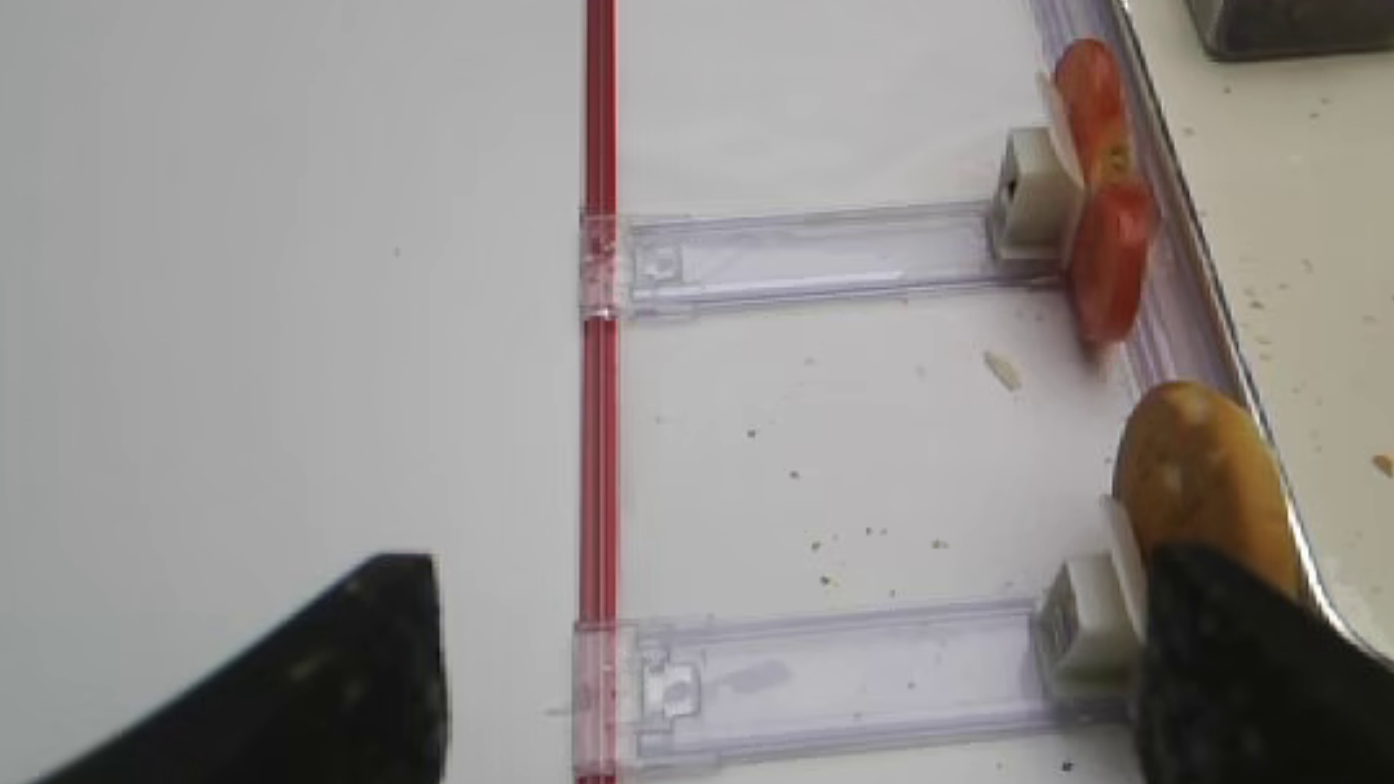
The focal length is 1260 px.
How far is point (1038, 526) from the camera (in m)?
0.356
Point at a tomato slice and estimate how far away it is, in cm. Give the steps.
Position in the image: (1121, 216)
Edges: (1091, 343), (1127, 182)
Size in pixels = √((1127 - 1091)² + (343 - 182)²) = 165 px
True size ≈ 4.8 cm
Depth = focal length × true size / size in pixels = 1260 × 4.8 / 165 = 36.7 cm
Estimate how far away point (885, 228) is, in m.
0.416
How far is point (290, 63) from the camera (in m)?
0.461
